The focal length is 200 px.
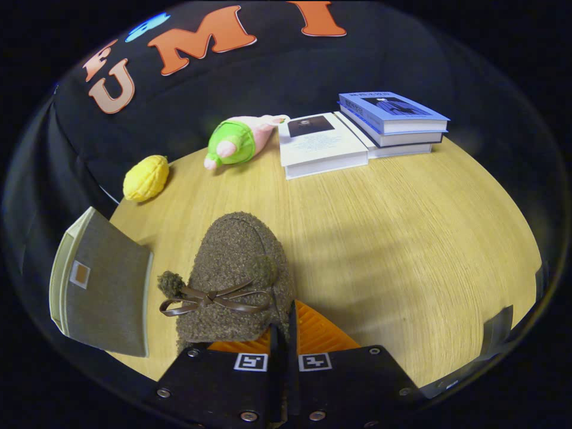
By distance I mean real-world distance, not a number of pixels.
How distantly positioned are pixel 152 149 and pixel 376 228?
3.049 ft

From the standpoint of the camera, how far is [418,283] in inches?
7.19

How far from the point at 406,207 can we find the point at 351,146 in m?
0.166

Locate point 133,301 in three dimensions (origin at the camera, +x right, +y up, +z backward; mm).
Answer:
(-264, -168, -227)

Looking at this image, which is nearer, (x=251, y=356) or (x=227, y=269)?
(x=251, y=356)

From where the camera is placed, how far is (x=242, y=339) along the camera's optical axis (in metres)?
0.082

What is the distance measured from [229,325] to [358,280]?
0.171 metres

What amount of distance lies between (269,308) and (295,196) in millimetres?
254

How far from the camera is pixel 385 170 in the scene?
0.328 metres

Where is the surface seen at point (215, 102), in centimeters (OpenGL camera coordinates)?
(-25.1, 47.0, -56.4)

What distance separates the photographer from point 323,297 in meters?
0.208

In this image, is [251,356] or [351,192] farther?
[351,192]

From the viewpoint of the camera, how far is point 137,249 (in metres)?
0.292

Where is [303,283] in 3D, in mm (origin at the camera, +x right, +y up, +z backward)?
(22, -97, -228)

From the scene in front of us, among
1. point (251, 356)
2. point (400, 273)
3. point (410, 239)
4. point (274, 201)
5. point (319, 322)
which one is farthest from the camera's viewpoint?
point (274, 201)

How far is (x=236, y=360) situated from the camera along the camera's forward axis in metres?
0.057

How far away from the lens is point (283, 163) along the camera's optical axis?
35.4cm

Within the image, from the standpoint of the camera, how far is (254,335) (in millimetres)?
87

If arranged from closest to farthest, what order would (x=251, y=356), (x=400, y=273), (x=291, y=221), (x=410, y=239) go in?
(x=251, y=356) → (x=400, y=273) → (x=410, y=239) → (x=291, y=221)

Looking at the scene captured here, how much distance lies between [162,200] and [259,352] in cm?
54.3

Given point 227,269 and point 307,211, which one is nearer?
point 227,269

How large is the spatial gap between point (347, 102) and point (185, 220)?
49.7cm

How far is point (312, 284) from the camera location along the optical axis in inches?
8.80
